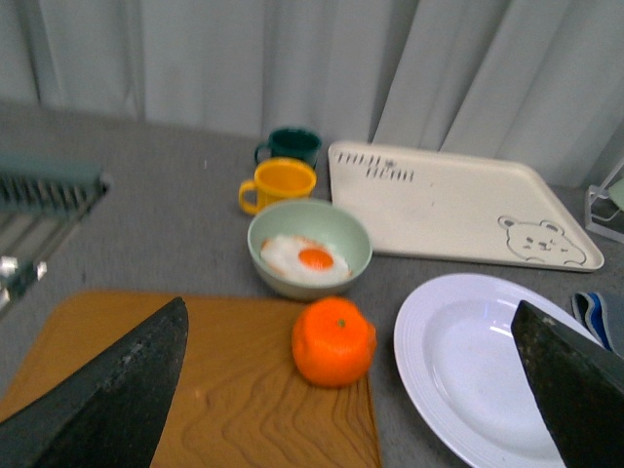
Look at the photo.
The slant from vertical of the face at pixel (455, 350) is 78 deg.
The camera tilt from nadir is 51 deg.
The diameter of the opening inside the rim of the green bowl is 5 in.
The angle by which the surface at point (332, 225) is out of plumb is 26 deg.
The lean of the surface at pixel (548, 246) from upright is 88 deg.
